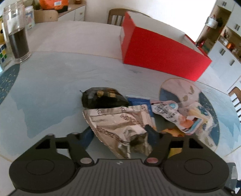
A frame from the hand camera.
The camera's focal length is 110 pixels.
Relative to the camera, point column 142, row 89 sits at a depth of 249 millimeters.
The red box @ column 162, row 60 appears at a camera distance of 274 millimeters.
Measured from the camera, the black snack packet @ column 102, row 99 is 171 millimeters away.
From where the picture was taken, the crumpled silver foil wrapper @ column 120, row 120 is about 142 millimeters away.
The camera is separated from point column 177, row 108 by 224 millimeters.
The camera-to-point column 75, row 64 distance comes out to 249 millimeters.
